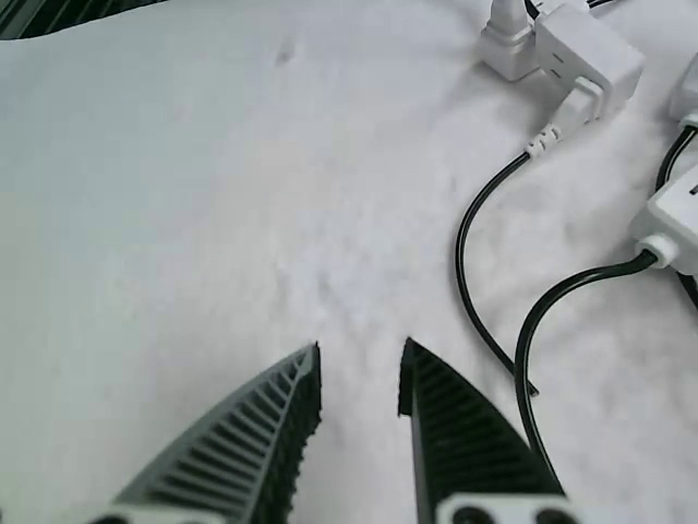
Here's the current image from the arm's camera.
> Give the depth of the spot at 472,408 relative to the camera.
approximately 4 in
> How far from the camera would you say the spot at 402,69 is?
approximately 12 in
> Depth estimate for the spot at 603,321, please.
approximately 7 in
> What is the Euclidean distance between the spot at 333,72 and the spot at 402,69?
approximately 2 in
> which is deeper the spot at 157,380 or the spot at 333,72
the spot at 333,72
> the depth at the spot at 134,255?
approximately 11 in
